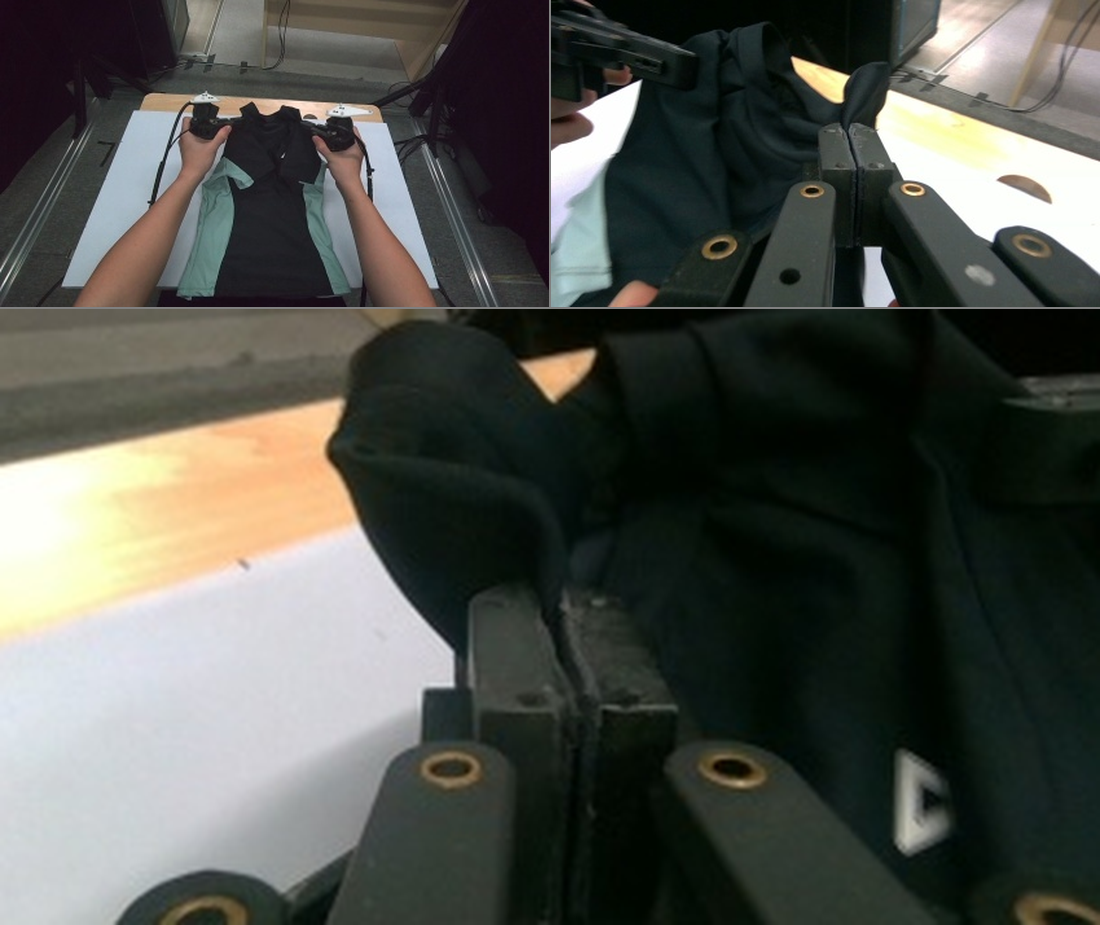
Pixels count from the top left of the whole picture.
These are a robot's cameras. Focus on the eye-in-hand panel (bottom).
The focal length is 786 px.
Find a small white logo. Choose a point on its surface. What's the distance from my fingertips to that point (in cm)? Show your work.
Where the fingertips would meet: at (528, 688), depth: about 11.4 cm
Small white logo: at (921, 803), depth: about 17.6 cm
Ahead = object depth - fingertip depth = 17.6 - 11.4 = 6.2 cm
Right of the fingertips: about 9.5 cm
Down from the fingertips: about 3.1 cm
Straight-line distance = sqrt(ahead^2 + right^2 + down^2) = sqrt(6.2^2 + 9.5^2 + 3.1^2) = 11.8 cm
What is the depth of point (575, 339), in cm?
136.3
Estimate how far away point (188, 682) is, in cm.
24.3
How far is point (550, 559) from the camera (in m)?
0.129
